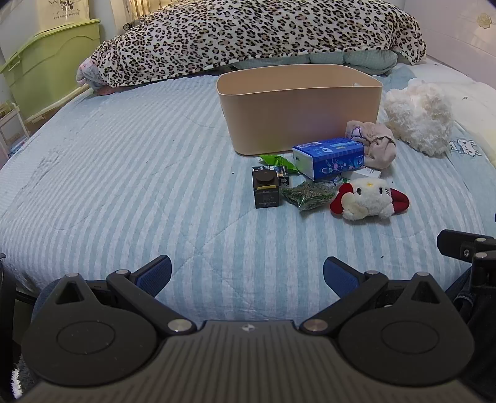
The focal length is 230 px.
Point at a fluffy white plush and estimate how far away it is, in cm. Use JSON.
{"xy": [418, 119], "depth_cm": 34.1}
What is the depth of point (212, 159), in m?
0.397
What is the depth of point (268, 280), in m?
0.240
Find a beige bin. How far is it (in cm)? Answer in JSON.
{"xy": [299, 108], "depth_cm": 33.1}
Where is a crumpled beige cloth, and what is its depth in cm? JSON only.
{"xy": [376, 146], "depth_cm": 30.7}
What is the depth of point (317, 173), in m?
0.310
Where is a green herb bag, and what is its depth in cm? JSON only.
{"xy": [310, 194], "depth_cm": 28.4}
